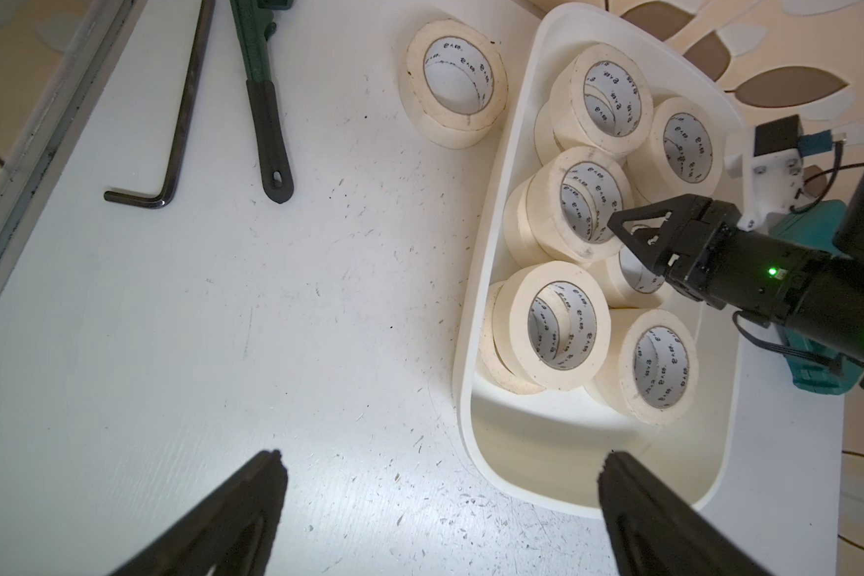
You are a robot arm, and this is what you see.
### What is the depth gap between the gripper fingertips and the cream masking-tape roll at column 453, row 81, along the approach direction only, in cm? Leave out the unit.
38.1

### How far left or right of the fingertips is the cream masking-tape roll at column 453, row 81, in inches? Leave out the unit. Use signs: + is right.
0.5

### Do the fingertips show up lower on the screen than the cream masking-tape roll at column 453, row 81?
yes

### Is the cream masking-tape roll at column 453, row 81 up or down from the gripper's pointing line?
up

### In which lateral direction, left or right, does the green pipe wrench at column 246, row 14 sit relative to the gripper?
left

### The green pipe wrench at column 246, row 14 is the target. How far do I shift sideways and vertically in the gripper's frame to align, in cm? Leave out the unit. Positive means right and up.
-18.4, 15.6

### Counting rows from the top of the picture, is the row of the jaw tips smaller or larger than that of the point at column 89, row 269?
larger

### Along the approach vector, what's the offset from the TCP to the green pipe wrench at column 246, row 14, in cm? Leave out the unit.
31.8

